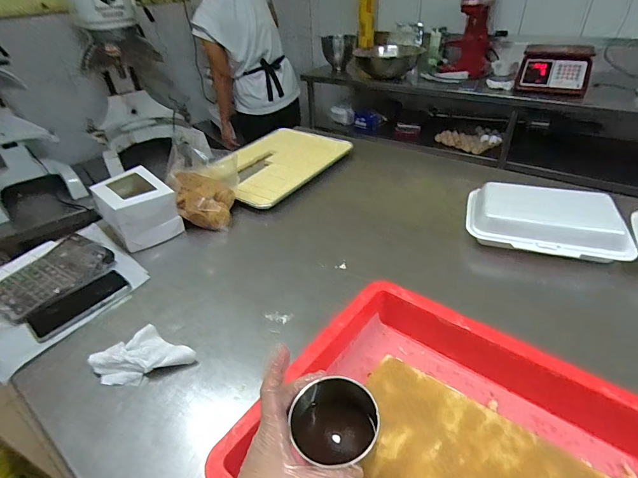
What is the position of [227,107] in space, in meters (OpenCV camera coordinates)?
(-0.494, -0.710, 1.943)

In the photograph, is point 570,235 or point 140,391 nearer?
point 140,391

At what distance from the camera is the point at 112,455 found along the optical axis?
465mm

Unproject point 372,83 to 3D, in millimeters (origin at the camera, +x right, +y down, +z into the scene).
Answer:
(347, -1008, 2328)

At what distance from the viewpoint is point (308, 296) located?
0.68m

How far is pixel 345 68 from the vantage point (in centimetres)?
233.4

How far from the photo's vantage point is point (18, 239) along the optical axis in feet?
5.45

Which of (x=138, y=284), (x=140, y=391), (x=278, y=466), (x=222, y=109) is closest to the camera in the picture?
(x=278, y=466)

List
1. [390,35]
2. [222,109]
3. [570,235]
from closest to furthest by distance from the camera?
[570,235] → [222,109] → [390,35]

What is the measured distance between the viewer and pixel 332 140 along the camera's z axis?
122.6cm

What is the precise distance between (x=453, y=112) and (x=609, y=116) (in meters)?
0.82

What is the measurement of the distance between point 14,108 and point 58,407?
1.99 metres

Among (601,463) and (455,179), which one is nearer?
(601,463)

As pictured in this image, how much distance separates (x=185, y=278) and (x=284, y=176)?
44.4cm

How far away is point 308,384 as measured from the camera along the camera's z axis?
0.38m

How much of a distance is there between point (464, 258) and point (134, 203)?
72.2 cm

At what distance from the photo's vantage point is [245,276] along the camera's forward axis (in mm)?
747

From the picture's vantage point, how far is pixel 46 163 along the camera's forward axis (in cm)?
204.9

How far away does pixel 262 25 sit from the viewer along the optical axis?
172.0 centimetres

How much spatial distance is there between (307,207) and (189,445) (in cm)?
60.2

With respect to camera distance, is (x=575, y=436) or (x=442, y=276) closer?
(x=575, y=436)

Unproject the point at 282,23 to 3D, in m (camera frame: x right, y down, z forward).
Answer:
(-0.250, -1.493, 2.492)

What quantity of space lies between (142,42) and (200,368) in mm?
2000
